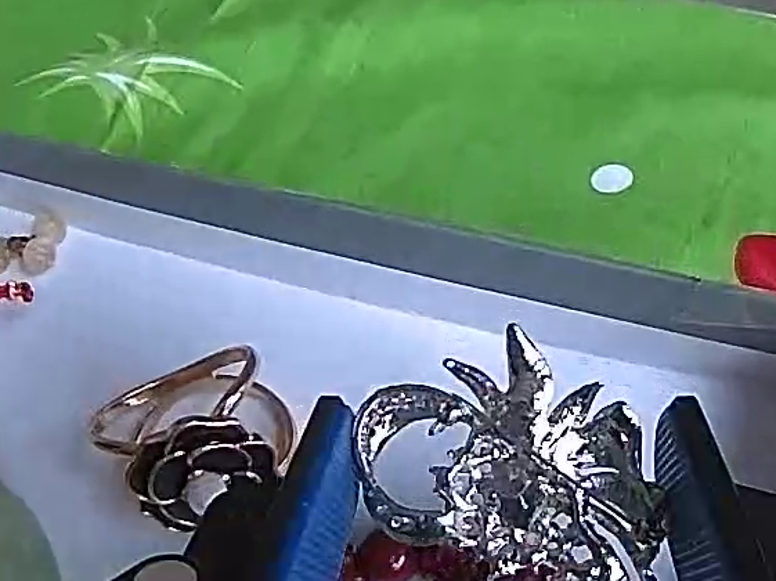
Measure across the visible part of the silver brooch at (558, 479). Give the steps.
True size ≈ 3.1 cm
Opposite edges: (485, 569), (622, 402)
Apparent size = √((622 − 485)² + (569 − 402)²) = 216 px
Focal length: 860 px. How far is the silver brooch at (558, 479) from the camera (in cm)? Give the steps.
Distance = focal length × true size / apparent size = 860 × 3.1 / 216 = 12.3 cm
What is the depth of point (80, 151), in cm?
19.7
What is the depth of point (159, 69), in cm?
25.2
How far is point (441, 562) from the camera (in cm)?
14.5
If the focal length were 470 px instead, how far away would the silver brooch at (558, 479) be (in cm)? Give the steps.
Distance = focal length × true size / apparent size = 470 × 3.1 / 216 = 6.7 cm
